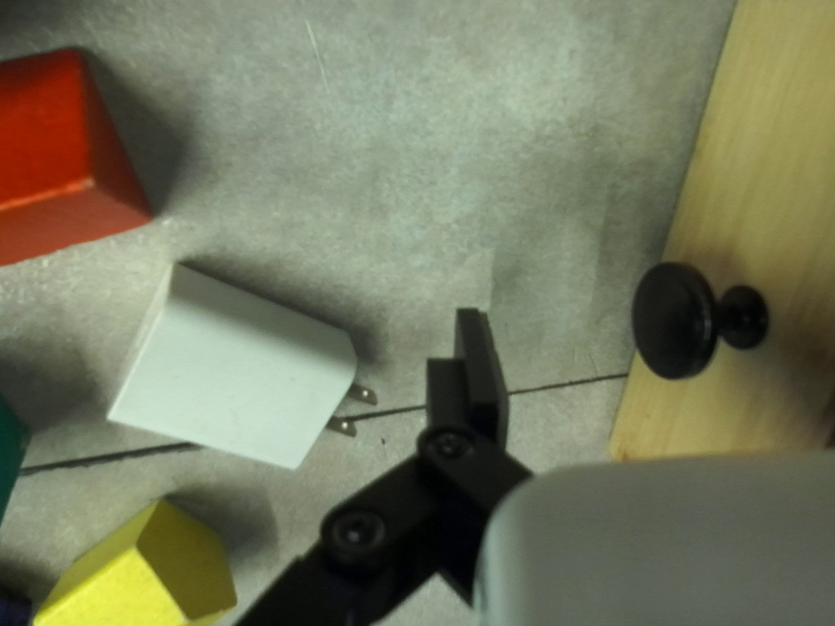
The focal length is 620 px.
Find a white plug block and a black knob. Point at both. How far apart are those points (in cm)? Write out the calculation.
White plug block: at (241, 370), depth ≈ 15.5 cm
Black knob: at (682, 322), depth ≈ 16.7 cm
Gap in the image plane ≈ 11.6 cm
Depth gap = 16.7 − 15.5 = 1.2 cm
Total distance = √(gap in the image plane² + depth gap²) = √(11.6² + 1.2²) = 11.7 cm
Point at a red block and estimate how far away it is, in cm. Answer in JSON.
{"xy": [5, 174], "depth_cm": 11.4}
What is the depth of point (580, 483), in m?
0.078
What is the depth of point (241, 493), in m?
0.205
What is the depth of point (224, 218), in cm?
16.1
